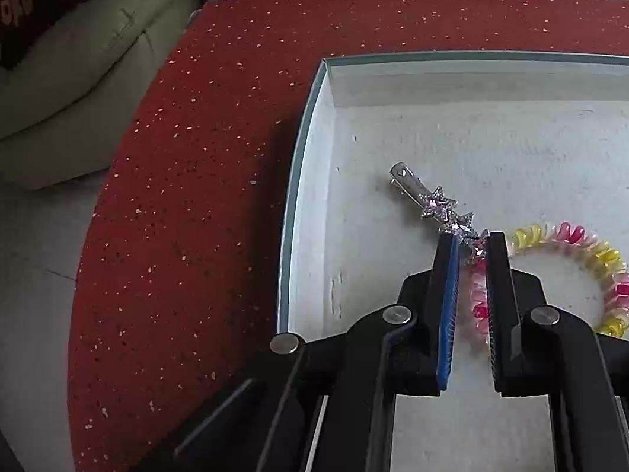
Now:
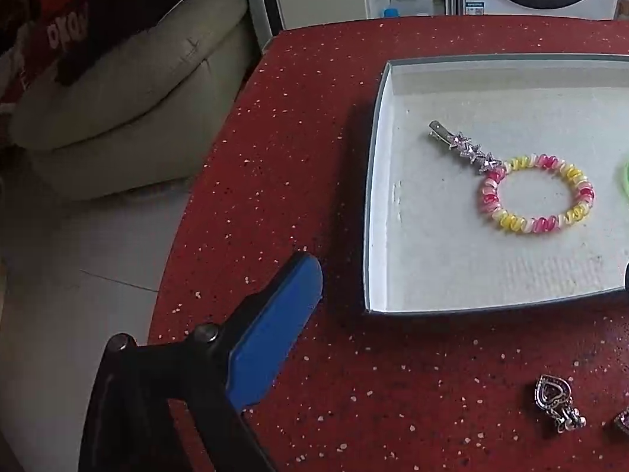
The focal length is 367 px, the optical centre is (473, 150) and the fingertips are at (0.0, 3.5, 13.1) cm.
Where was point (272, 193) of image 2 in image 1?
[166, 272]
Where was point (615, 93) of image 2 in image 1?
out of view
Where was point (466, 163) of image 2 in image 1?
[447, 244]
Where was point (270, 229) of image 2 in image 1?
[167, 333]
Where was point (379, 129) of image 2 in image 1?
[303, 173]
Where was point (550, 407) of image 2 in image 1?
out of view
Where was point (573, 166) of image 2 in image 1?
[608, 246]
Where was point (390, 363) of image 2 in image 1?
out of view
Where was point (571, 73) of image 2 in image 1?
[588, 80]
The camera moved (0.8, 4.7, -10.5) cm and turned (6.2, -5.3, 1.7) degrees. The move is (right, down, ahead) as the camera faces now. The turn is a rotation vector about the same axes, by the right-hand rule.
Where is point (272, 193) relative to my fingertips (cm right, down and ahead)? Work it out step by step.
Match in image 1: (166, 272)
Lens distortion: too large to triangulate
Depth by eye ≈ 23.9 cm
Right of the camera ≈ -14.7 cm
Down from the camera ≈ 3.2 cm
From the fingertips = (right, down, depth) - fingertips = (-14.7, 3.2, 23.9) - (0.0, 3.5, 13.1) = (-14.7, -0.3, 10.8) cm
Would closing now pinch that exact spot? no
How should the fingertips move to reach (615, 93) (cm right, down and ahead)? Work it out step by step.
Match in image 1: out of view, so can't triangulate
Depth by eye ≈ 32.4 cm
Right of the camera ≈ 13.3 cm
Down from the camera ≈ -5.3 cm
From the fingertips = (right, down, depth) - fingertips = (13.3, -5.3, 32.4) - (0.0, 3.5, 13.1) = (13.3, -8.8, 19.3) cm
Would closing now pinch that exact spot? no
